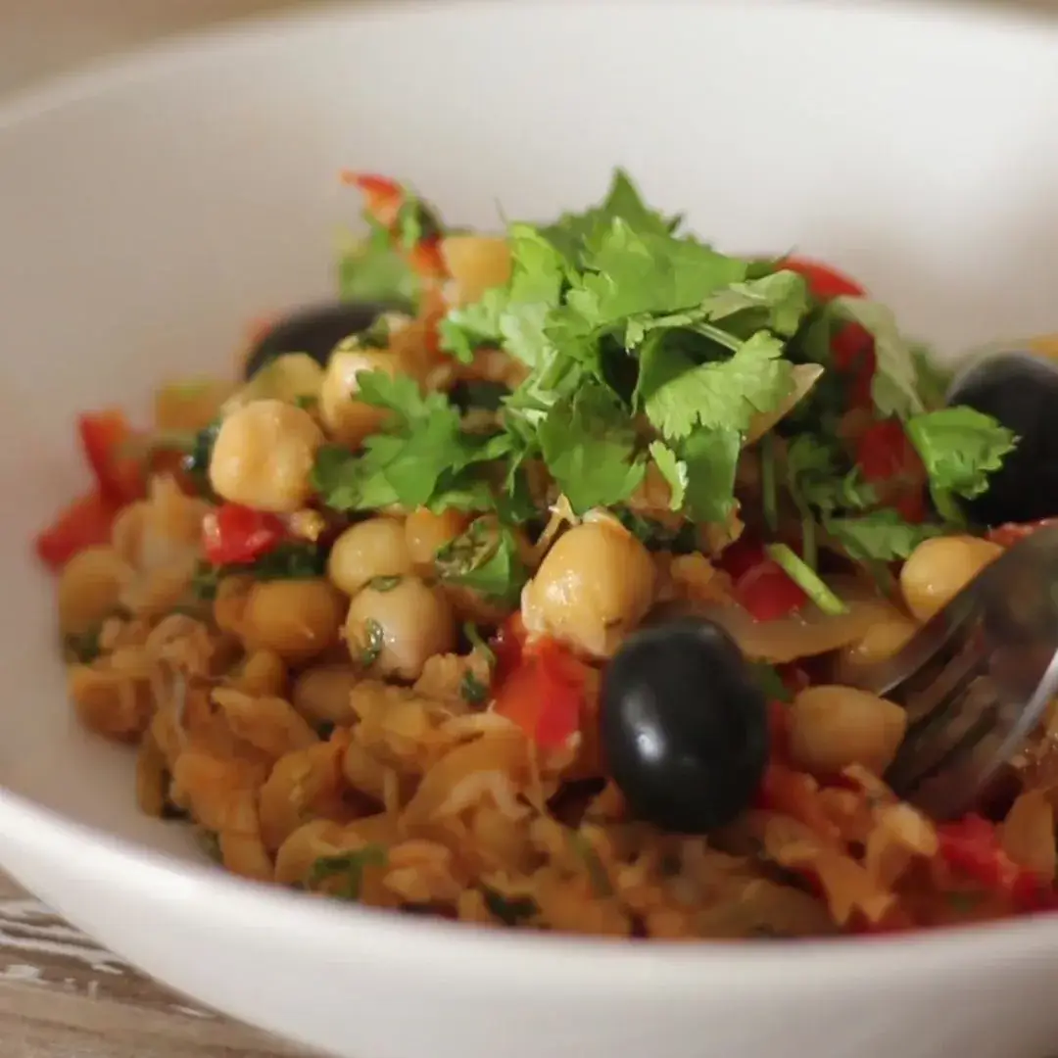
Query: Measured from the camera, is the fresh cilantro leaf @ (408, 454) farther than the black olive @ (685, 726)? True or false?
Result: true
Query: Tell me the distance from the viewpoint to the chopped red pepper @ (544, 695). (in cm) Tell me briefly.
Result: From where the picture was taken, the chopped red pepper @ (544, 695) is about 21.1 centimetres away.
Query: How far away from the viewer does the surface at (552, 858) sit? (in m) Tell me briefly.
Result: In this image, the depth of the surface at (552, 858) is roughly 0.201 metres.
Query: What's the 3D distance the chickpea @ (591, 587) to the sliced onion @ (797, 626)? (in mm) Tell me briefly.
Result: The 3D distance between the chickpea @ (591, 587) and the sliced onion @ (797, 626) comes to 25 millimetres.
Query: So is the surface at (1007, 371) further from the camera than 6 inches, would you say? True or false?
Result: true
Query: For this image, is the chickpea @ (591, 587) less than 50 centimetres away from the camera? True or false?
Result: true
